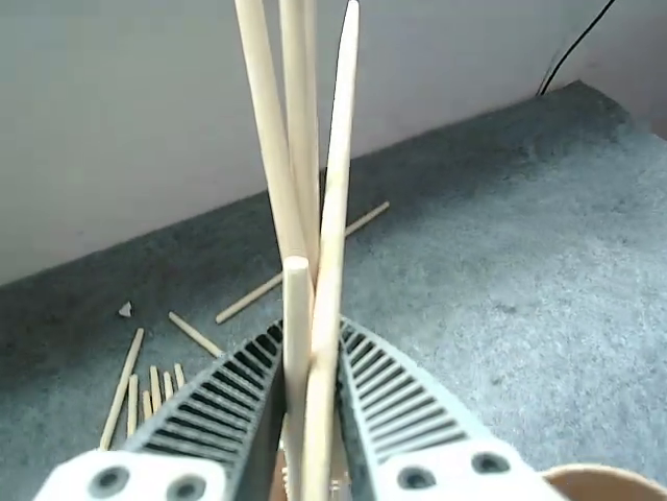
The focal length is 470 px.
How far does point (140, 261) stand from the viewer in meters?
0.401

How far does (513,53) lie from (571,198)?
17.6cm

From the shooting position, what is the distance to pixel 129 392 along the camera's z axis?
1.068 feet

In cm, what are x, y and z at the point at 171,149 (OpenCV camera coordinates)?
(-12.7, -7.8, 37.0)

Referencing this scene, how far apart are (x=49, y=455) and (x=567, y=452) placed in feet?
1.108

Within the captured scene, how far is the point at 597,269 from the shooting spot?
1.356ft

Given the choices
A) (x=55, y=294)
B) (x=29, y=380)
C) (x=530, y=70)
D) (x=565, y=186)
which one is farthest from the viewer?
(x=530, y=70)

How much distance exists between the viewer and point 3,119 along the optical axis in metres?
0.290

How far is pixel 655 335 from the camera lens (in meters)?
0.373

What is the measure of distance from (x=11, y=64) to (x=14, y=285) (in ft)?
0.620

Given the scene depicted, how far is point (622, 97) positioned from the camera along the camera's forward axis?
0.701 meters

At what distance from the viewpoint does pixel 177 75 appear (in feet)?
1.091

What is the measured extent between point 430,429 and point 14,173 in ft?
1.106

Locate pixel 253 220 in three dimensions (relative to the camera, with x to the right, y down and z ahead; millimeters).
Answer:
(-74, -27, 435)

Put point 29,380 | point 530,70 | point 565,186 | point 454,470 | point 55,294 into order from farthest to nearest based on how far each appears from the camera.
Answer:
point 530,70, point 565,186, point 55,294, point 29,380, point 454,470

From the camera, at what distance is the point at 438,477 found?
73 millimetres

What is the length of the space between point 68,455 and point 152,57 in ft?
0.866

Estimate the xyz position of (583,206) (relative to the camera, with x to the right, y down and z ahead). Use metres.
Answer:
(0.244, -0.043, 0.463)

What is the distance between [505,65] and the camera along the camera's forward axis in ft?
1.719

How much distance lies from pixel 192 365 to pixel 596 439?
0.936 ft

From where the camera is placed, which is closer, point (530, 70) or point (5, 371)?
point (5, 371)

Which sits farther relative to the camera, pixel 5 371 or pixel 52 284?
pixel 52 284

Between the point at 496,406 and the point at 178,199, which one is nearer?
the point at 496,406
